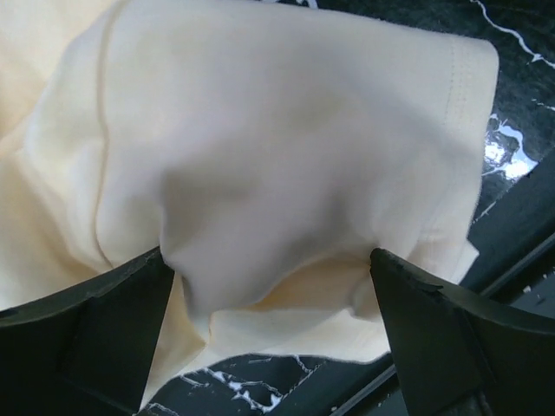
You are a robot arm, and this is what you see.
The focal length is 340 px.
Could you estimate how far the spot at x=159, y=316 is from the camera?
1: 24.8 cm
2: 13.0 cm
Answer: 2: 13.0 cm
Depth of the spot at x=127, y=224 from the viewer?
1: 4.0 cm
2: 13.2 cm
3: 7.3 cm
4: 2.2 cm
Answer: 2: 13.2 cm
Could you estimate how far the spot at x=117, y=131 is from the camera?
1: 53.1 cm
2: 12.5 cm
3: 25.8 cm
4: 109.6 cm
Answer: 2: 12.5 cm
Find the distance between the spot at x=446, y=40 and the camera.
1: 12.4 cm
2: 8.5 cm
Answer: 1: 12.4 cm
